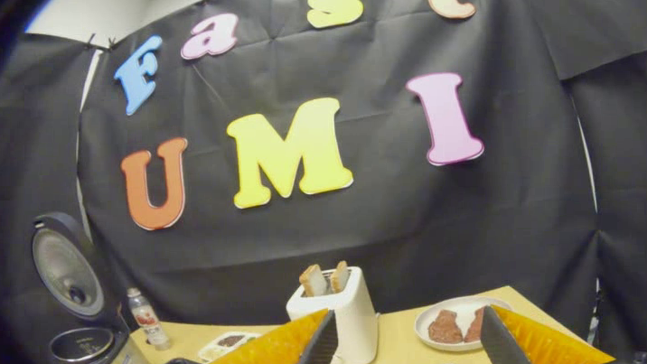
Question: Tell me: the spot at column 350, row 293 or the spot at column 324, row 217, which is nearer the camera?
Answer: The spot at column 350, row 293

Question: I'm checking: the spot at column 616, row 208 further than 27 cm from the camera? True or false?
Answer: True

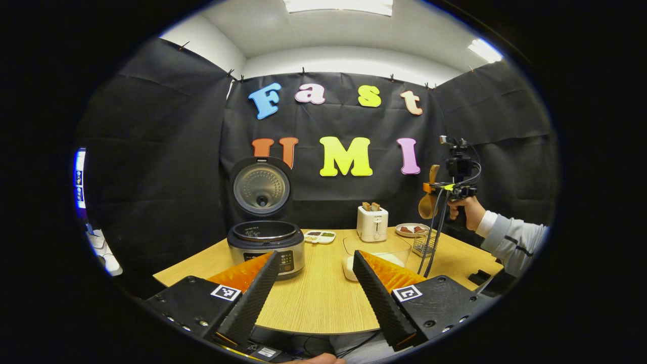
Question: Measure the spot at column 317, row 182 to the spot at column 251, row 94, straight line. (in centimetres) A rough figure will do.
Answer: 101 cm

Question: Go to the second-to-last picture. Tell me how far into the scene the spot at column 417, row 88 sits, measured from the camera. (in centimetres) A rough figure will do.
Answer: 79 cm

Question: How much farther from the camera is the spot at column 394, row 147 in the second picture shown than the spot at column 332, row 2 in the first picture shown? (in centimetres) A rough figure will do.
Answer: 19 cm

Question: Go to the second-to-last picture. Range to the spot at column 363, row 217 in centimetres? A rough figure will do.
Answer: 80 cm

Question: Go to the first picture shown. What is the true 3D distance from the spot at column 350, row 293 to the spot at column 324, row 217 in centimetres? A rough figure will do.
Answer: 36 cm

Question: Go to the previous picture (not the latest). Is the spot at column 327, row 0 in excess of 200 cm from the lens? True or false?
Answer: False

